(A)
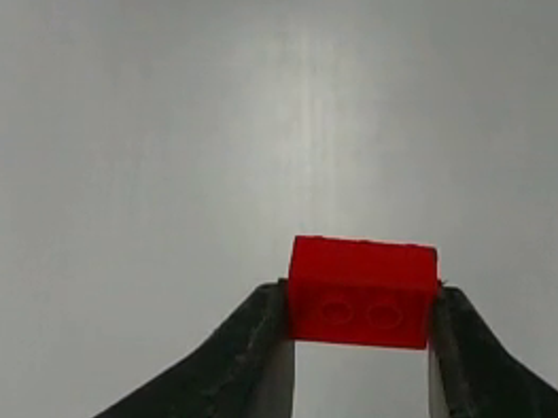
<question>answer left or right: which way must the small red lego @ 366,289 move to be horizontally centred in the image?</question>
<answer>left</answer>
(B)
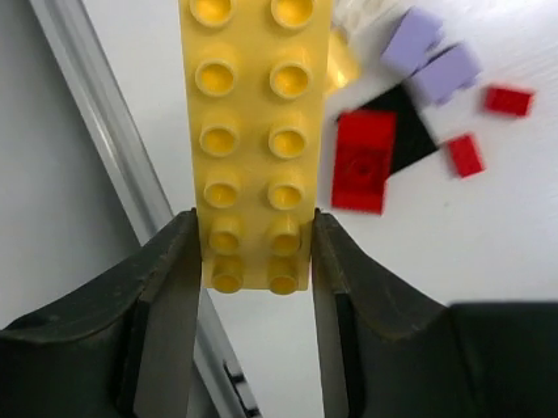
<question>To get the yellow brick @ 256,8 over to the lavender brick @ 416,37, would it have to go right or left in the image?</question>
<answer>right</answer>
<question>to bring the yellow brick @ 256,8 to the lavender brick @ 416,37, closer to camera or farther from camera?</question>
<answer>farther</answer>
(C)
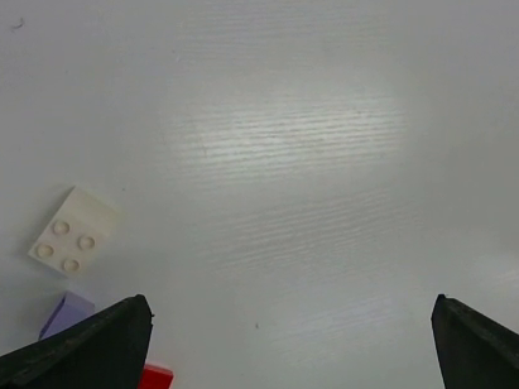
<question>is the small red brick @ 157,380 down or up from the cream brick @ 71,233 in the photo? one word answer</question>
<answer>down</answer>
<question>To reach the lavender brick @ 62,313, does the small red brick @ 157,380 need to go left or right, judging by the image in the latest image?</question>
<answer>left</answer>
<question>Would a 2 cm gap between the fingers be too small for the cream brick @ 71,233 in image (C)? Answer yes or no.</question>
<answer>Yes.</answer>
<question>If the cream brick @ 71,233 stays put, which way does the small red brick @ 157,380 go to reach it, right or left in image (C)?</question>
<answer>left</answer>
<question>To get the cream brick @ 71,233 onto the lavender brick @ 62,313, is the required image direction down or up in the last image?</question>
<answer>down</answer>
